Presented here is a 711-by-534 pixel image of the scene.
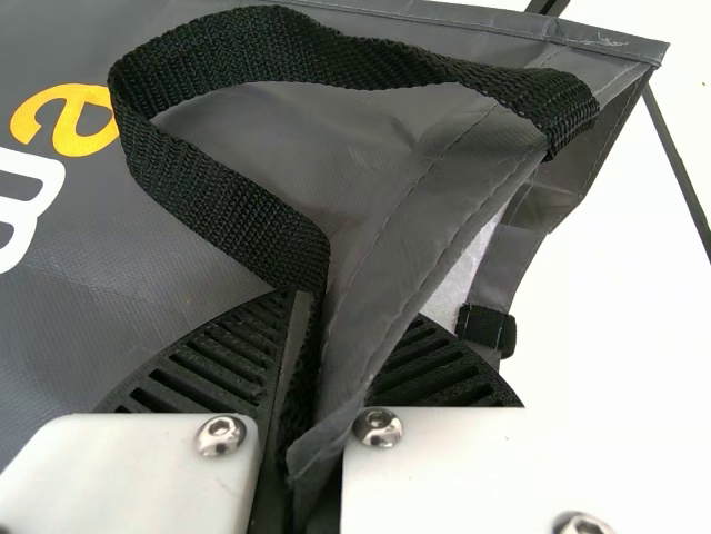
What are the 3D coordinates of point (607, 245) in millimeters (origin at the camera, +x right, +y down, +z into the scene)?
(243, -14, 415)

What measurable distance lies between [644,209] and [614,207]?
3.4 centimetres

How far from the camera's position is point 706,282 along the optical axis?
1.372 ft

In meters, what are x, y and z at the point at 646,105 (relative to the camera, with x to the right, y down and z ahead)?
(0.329, -0.175, 0.486)

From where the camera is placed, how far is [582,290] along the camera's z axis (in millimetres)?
394

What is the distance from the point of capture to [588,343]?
37.9cm

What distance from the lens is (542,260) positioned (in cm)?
39.7

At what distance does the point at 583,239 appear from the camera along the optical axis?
1.353ft

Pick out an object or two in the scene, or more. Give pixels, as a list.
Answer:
- bag (389, 145)

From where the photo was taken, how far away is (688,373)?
0.383 m

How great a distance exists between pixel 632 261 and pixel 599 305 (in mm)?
63

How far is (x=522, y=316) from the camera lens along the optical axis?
0.375m

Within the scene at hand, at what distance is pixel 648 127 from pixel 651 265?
6.55 inches

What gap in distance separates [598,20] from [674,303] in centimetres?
34.3

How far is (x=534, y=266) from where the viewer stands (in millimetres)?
394
